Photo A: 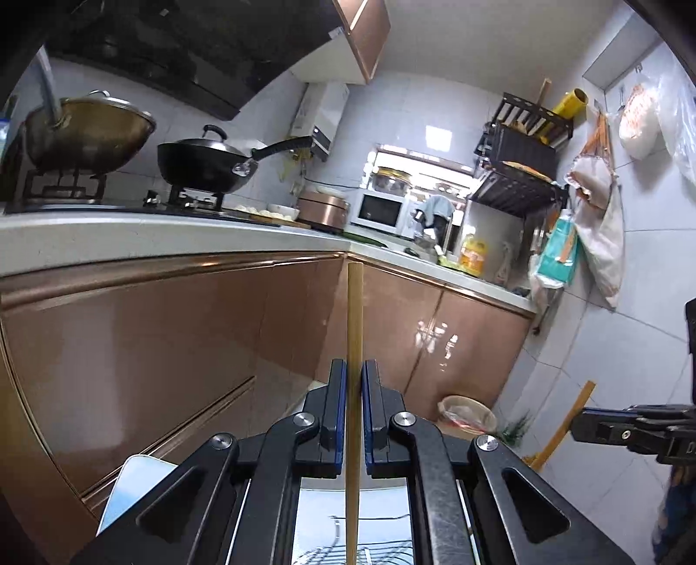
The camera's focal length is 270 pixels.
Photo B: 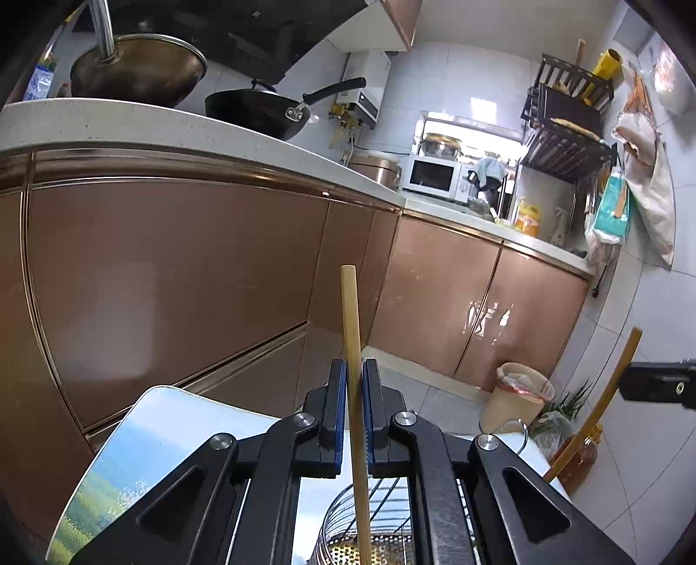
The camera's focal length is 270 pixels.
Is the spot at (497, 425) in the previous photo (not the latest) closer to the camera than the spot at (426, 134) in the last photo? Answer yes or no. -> Yes.
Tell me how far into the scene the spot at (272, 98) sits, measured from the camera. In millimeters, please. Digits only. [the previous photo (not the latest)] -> 1016
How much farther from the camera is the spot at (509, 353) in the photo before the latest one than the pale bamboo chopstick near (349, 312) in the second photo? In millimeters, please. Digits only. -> 920
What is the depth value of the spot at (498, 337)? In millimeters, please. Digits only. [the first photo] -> 1059
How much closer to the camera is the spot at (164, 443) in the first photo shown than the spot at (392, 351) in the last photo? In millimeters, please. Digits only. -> 920
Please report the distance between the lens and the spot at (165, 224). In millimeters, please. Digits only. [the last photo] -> 256
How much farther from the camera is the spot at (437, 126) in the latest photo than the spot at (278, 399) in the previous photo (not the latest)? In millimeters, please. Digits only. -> 555
